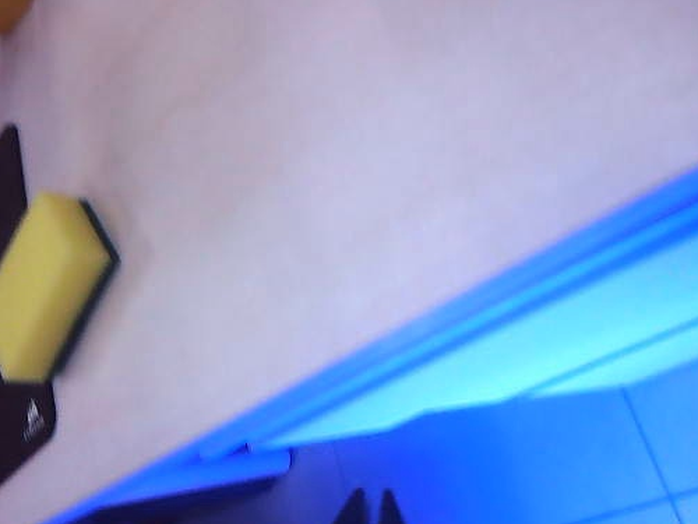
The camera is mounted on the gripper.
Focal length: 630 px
[request] Q: lateral offset of the yellow block @ (55,260) from the end effector's fingertips.
[reply] Roughly 21.5 cm to the left.
[request] How much further along its pointing direction must the tool tip go to reach the level of the yellow block @ (55,260)?
[reply] 24.7 cm from the fingertips.
